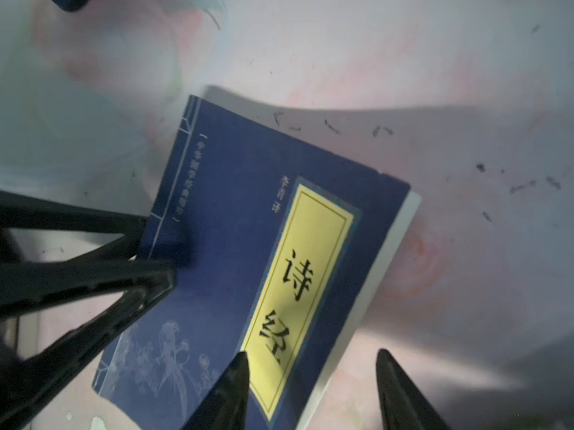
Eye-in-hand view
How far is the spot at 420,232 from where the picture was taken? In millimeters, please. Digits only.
108

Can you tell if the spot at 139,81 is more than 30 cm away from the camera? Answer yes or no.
No.

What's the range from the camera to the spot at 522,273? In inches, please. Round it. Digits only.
4

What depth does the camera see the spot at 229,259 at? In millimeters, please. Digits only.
126

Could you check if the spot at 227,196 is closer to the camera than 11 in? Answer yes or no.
Yes.

